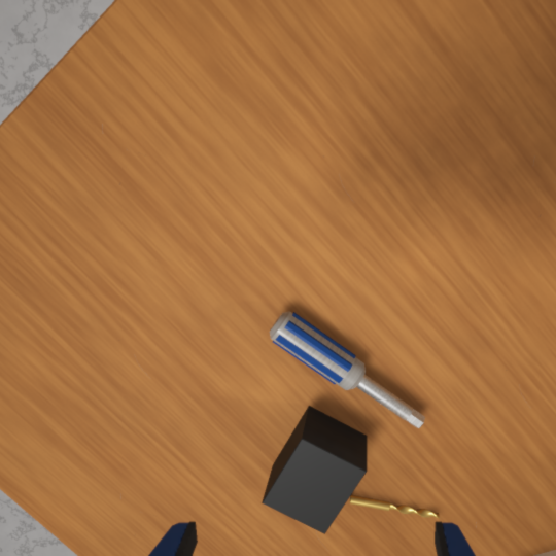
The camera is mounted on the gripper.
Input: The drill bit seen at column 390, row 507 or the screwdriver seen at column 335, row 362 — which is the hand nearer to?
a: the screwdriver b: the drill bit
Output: a
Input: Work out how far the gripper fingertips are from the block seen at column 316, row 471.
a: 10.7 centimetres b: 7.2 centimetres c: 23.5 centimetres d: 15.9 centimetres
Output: d
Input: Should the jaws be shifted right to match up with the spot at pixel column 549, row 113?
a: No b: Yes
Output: b
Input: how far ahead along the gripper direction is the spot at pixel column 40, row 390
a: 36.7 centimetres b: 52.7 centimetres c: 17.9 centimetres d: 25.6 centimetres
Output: c
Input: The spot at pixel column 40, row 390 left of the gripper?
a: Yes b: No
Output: a
